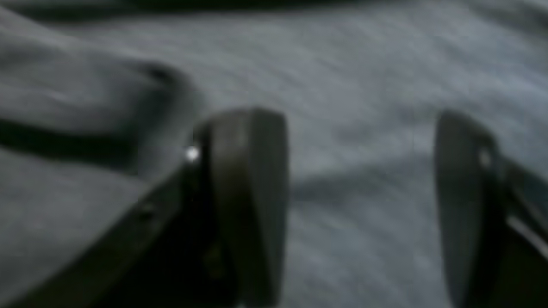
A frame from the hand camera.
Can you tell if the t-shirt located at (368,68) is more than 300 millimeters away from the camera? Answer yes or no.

No

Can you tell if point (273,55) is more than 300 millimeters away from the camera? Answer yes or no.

No

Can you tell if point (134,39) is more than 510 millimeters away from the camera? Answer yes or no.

No

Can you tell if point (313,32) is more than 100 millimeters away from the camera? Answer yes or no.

Yes

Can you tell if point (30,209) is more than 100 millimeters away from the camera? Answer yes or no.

Yes

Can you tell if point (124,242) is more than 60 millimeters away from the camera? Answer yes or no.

Yes

